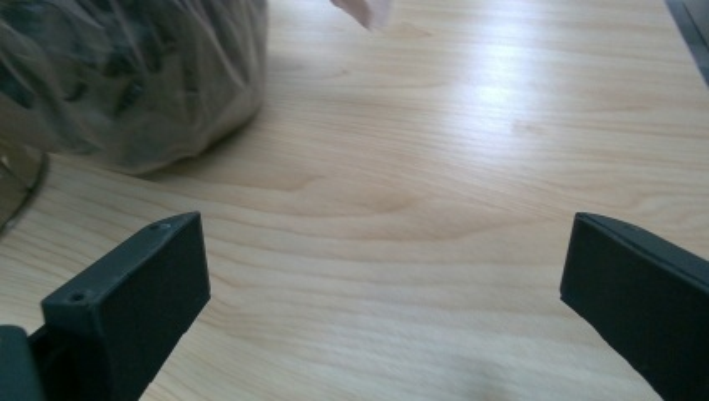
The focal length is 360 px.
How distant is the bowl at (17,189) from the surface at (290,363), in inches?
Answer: 7.0in
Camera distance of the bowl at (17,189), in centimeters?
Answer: 19.2cm
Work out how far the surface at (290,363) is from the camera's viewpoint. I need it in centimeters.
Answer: 13.4cm
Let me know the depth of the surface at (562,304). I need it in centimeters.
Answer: 14.0cm
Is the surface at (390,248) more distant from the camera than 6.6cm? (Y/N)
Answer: Y
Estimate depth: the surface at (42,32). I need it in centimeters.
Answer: 12.3cm
